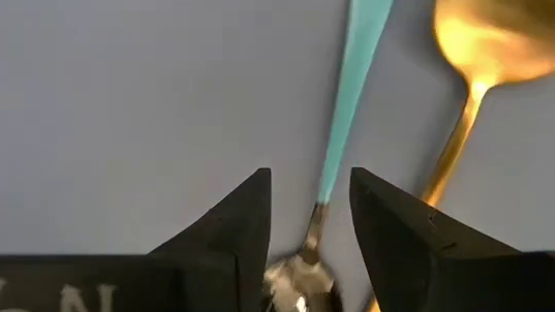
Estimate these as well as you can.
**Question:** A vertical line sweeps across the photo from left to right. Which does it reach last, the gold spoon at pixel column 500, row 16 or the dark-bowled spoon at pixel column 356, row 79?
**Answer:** the gold spoon

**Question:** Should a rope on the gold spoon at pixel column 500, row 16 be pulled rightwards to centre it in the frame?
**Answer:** no

